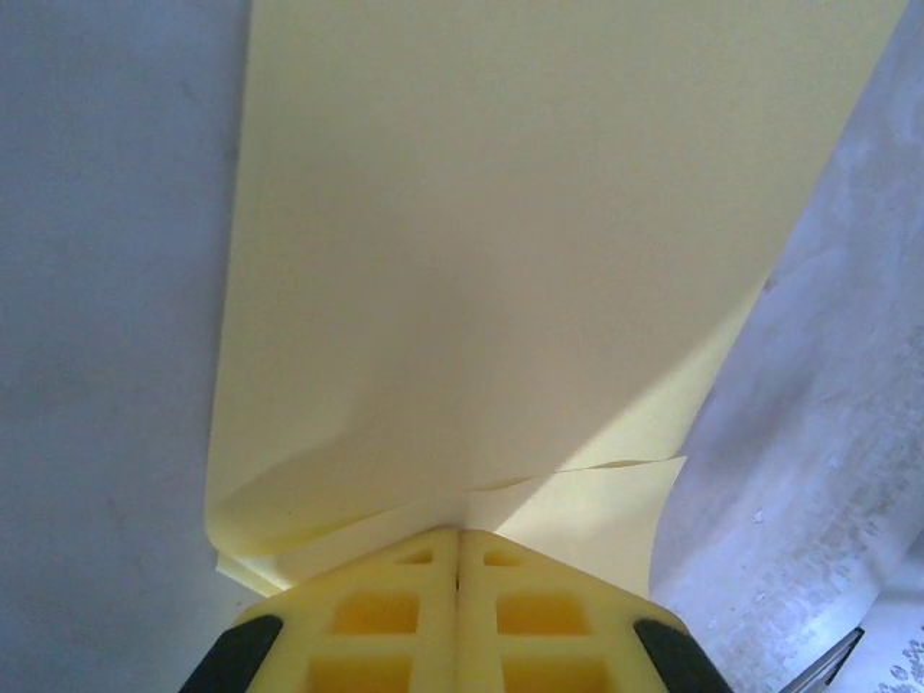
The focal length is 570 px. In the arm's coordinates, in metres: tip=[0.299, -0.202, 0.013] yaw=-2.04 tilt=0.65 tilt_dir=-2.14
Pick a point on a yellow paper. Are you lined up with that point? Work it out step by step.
Yellow paper: at (514, 215)
Going straight down, the gripper lands at: (451, 552)
Gap right in the image ≈ 0.009 m
Gap up in the image ≈ 0.056 m
Image right, in the arm's axes = (cos(yaw), sin(yaw)) = (cos(-2.04), sin(-2.04)) = (-0.452, -0.892)
Image up, in the arm's axes = (-sin(yaw), cos(yaw)) = (0.892, -0.452)
Move = gap right × image right + gap up × image up = 0.009 × (-0.452, -0.892) + 0.056 × (0.892, -0.452) = (0.046, -0.033) m
Goal = tip + move = (0.299, -0.202) + (0.046, -0.033) = (0.345, -0.235) m
Length of the move = √(0.046² + (-0.033)²) = 0.057 m
Lined up (within 0.02 m)? 0.057 ≥ 0.02, so no
